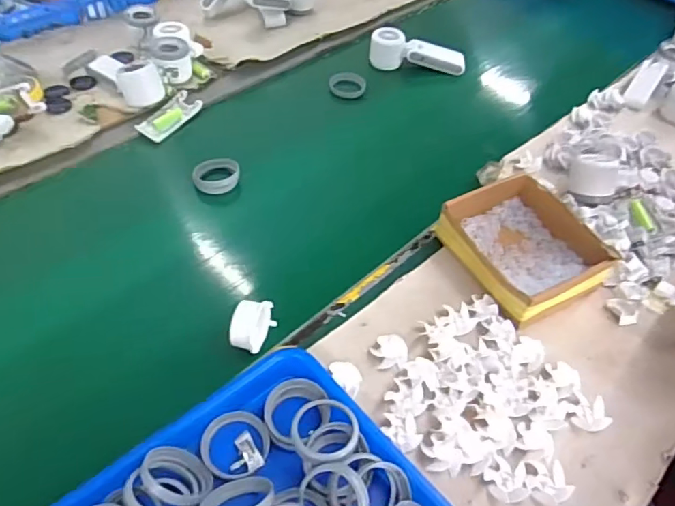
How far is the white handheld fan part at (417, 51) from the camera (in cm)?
98.4
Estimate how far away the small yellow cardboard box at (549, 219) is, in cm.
63.0
